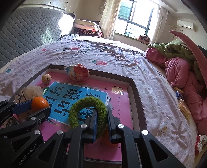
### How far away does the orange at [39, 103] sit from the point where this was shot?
Approx. 105 millimeters.

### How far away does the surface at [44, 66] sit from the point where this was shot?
Approx. 263 millimeters.

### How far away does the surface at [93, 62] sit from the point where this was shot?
Approx. 357 millimeters.

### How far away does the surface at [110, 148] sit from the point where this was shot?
Approx. 102 millimeters.

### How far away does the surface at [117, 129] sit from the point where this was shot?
Approx. 73 millimeters.

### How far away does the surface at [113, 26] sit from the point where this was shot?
Approx. 1810 millimeters.

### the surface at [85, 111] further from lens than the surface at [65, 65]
Nope.

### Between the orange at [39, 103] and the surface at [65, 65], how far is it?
Approx. 172 millimeters.

